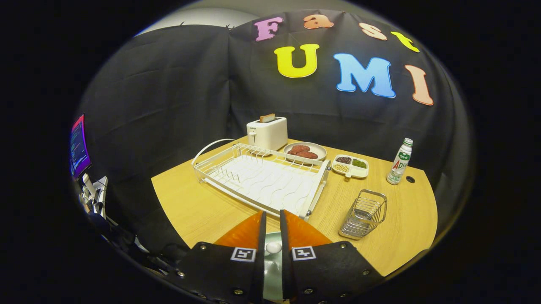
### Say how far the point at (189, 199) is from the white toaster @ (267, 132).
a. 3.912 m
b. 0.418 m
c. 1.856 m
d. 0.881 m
b.

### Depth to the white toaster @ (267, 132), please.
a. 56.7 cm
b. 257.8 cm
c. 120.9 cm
a.

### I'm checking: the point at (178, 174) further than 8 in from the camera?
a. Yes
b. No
a.

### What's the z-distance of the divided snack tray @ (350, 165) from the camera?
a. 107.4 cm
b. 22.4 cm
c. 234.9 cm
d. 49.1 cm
d.

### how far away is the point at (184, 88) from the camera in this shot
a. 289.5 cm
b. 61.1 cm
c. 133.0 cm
b.

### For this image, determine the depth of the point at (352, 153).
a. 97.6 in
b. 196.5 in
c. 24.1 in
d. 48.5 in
c.

